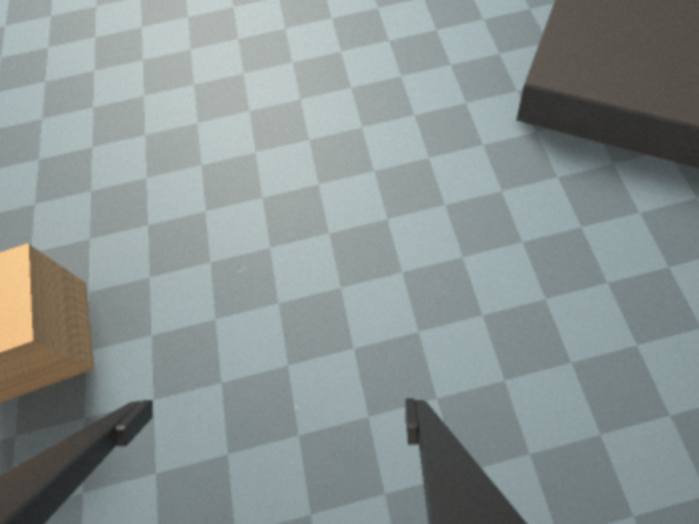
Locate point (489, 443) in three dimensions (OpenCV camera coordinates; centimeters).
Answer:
(4.1, 5.2, 16.1)

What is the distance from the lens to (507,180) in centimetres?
19.5

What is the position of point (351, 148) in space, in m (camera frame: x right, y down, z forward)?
(0.002, -0.044, 0.210)

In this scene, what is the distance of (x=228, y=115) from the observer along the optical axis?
224 millimetres

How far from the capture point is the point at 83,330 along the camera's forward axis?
0.188 m

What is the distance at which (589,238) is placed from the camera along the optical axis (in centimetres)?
18.2

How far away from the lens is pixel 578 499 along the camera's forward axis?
0.152 m

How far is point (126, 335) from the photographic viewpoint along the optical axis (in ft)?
0.626

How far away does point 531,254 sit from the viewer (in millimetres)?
183

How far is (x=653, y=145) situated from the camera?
0.186 meters

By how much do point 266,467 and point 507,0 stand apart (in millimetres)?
209
